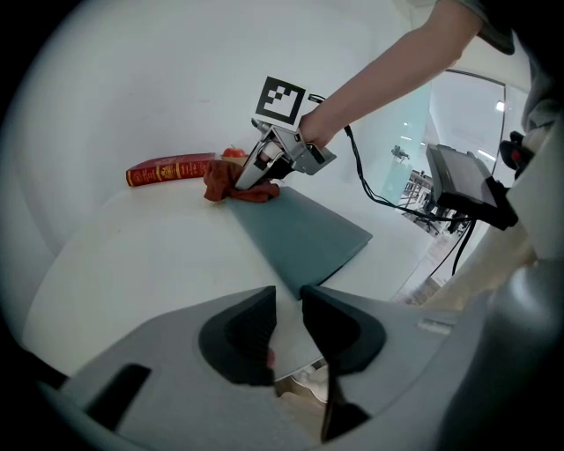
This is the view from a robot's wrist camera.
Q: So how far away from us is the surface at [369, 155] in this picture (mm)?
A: about 750 mm
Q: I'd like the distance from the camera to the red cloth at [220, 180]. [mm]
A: about 210 mm
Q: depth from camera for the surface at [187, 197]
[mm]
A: about 241 mm
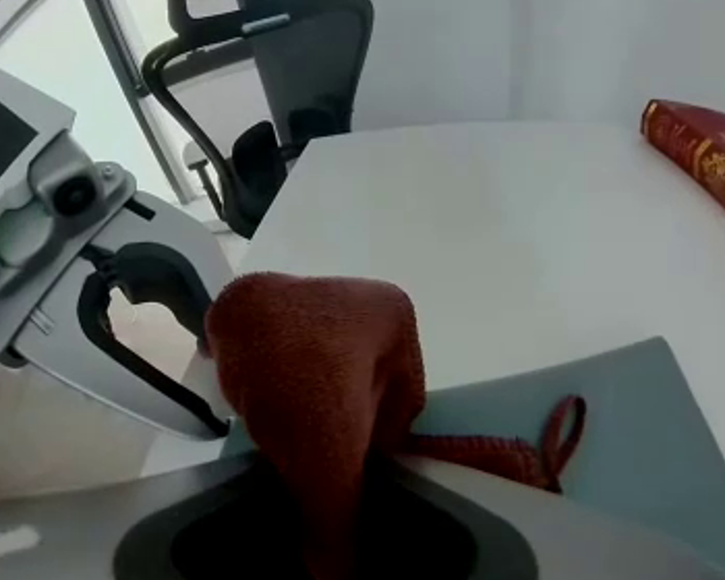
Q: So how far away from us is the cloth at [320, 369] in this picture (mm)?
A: about 87 mm
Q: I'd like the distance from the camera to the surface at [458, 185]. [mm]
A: about 266 mm
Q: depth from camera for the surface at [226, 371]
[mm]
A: about 89 mm
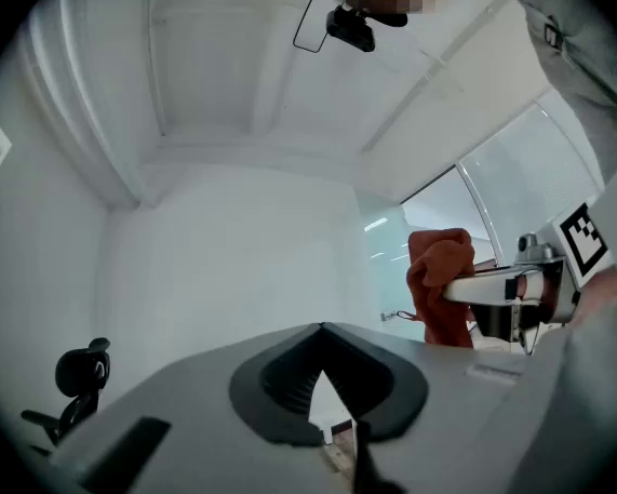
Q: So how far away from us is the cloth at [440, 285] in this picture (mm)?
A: about 115 mm
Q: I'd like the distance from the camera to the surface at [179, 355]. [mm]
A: about 849 mm
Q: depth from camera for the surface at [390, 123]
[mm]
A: about 1919 mm
